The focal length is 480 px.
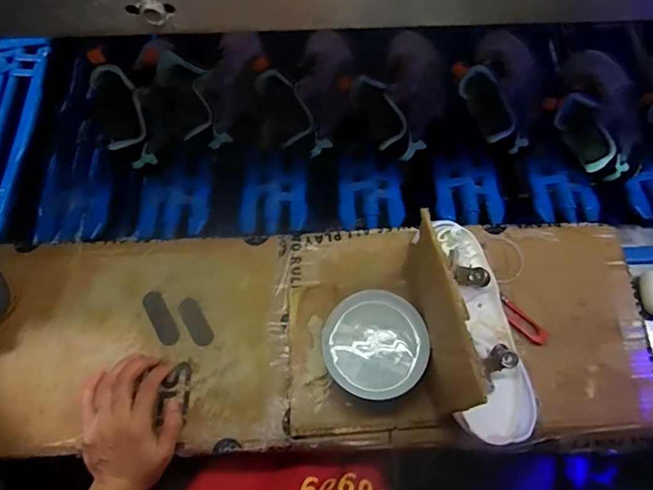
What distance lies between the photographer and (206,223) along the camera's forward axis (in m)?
0.684

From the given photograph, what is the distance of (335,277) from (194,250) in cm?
18.3

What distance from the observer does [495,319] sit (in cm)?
52.1

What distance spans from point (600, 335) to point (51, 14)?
62.5 centimetres

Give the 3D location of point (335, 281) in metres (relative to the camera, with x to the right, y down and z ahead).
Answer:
(0.011, 0.045, 0.593)

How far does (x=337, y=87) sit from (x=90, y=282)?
1.394ft

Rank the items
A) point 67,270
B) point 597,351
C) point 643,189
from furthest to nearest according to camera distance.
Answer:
point 643,189 > point 67,270 > point 597,351

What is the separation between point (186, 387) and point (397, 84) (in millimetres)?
510

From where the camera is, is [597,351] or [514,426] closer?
[514,426]

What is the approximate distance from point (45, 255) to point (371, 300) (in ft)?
1.383

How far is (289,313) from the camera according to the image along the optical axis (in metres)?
0.571

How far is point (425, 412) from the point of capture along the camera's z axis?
0.514m

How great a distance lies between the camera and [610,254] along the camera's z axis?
1.955 feet

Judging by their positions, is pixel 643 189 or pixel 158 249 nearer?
pixel 158 249

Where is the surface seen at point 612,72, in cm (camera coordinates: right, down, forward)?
(43.7, -26.3, 70.7)

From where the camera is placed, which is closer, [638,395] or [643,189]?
[638,395]

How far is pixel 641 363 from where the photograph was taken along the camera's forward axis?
21.55 inches

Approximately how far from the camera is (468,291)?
0.513 m

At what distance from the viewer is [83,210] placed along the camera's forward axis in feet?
2.278

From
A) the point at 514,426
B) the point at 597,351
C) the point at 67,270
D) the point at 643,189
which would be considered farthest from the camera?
the point at 643,189

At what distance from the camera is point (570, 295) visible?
58.0 centimetres

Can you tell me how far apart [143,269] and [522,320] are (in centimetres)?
46.4

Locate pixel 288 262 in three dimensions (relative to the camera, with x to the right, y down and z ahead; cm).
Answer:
(-4.7, 2.2, 60.4)
